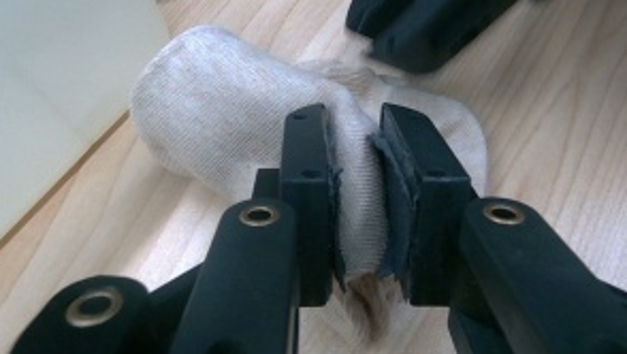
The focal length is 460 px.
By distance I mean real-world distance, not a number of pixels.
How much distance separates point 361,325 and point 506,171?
0.06 meters

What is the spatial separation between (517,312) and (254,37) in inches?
6.14

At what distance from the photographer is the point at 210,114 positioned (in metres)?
0.10

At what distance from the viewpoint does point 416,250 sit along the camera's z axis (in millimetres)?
73

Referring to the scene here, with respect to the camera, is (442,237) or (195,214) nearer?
(442,237)

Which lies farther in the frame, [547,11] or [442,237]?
[547,11]

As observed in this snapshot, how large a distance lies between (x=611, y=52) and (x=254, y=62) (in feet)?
0.42

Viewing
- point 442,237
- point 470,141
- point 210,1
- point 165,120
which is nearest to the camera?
point 442,237

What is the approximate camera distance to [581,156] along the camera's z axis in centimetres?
14.0

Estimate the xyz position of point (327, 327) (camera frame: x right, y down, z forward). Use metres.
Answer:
(0.004, 0.041, 0.129)

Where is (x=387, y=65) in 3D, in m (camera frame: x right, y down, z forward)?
(0.022, -0.033, 0.136)

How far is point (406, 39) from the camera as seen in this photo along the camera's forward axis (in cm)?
12.5

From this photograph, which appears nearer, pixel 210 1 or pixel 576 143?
pixel 576 143

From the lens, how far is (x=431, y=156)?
7.2cm

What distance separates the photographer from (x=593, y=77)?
152 millimetres

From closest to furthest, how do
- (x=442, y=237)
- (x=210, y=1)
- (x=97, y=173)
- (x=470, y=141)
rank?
(x=442, y=237) → (x=470, y=141) → (x=97, y=173) → (x=210, y=1)

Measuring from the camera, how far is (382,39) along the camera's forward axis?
13.3cm

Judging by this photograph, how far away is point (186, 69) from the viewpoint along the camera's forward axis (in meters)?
0.10

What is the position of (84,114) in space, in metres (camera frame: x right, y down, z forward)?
(-0.076, -0.021, 0.152)

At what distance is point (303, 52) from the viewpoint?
176 mm

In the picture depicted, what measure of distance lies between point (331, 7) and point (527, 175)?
0.328 feet

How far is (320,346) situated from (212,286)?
8.0cm
